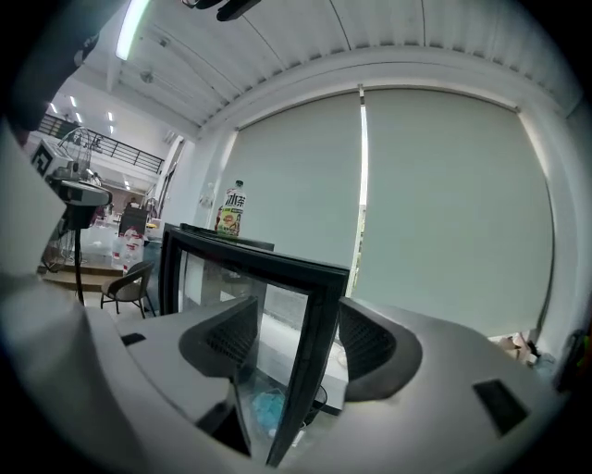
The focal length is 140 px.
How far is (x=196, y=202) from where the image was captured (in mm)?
1542

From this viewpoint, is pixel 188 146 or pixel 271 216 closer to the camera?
pixel 271 216

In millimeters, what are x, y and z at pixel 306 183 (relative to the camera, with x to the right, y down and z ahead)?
(61, -377, 1065)

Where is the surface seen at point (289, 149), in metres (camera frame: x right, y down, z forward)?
(-0.083, -0.775, 1.208)

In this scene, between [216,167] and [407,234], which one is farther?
[216,167]

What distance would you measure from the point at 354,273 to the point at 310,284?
74.9 cm

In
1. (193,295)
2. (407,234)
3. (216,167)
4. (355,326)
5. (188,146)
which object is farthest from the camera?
(188,146)

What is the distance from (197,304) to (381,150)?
122.0cm

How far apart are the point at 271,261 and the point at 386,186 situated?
90.4 centimetres

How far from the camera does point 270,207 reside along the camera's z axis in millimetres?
1210

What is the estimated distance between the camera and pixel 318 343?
14.8 centimetres

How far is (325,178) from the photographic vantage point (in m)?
0.994

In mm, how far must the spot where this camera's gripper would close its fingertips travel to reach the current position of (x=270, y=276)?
78

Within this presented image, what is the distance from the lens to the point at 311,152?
1089 mm

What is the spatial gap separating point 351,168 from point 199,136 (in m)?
2.951

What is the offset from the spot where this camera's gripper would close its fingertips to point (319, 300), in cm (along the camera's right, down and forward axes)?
(3.1, 2.8, 4.7)

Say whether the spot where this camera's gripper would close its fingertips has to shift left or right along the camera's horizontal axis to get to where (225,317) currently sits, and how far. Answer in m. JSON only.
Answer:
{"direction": "left", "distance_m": 0.030}

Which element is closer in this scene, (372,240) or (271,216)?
(372,240)

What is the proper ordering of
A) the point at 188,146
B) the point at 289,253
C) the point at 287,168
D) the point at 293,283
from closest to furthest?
1. the point at 293,283
2. the point at 289,253
3. the point at 287,168
4. the point at 188,146

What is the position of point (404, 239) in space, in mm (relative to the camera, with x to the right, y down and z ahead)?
(609, 43, 694)

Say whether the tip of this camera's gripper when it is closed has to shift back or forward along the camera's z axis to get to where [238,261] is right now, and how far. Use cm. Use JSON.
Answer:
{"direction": "forward", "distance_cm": 8.4}

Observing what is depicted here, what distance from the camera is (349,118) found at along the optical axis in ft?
3.145

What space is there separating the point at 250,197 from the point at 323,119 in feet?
3.394

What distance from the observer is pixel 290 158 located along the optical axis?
1.183 m

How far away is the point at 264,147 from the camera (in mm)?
1394

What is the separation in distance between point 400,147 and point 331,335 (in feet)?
3.720

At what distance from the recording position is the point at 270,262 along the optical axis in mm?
171
